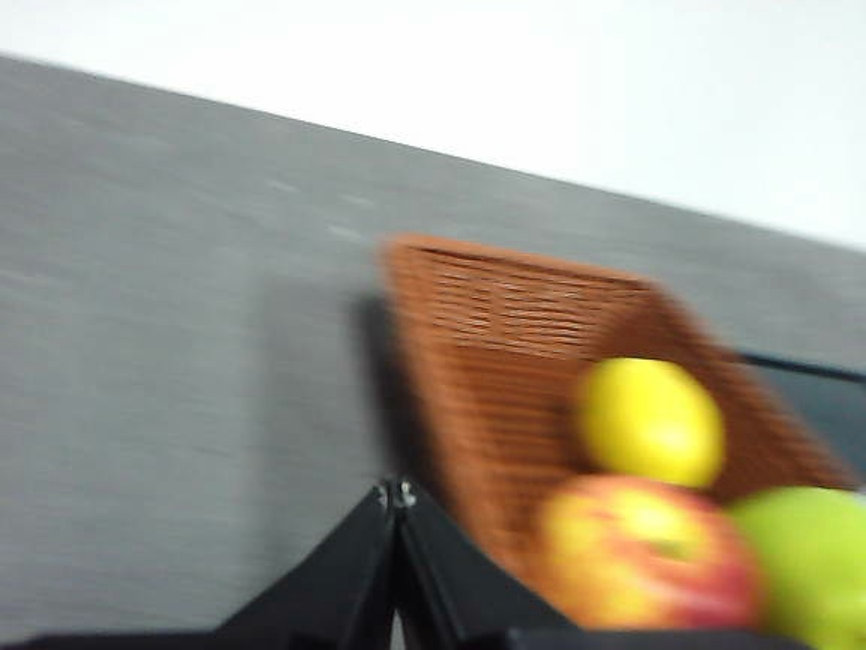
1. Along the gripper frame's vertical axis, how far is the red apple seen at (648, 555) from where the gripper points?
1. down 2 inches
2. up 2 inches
1.
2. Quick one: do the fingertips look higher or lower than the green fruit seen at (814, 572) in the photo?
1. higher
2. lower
1.
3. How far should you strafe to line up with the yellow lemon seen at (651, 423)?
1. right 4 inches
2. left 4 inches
1.
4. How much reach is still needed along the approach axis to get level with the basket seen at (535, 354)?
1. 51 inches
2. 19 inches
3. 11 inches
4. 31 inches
3.
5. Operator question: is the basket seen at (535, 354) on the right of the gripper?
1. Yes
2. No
1.
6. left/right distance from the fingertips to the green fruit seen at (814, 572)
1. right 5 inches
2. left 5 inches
1.
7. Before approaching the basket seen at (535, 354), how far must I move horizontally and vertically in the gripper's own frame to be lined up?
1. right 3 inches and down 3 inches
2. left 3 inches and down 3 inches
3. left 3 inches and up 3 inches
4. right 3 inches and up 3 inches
1.
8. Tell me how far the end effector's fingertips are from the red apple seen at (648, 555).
4 inches
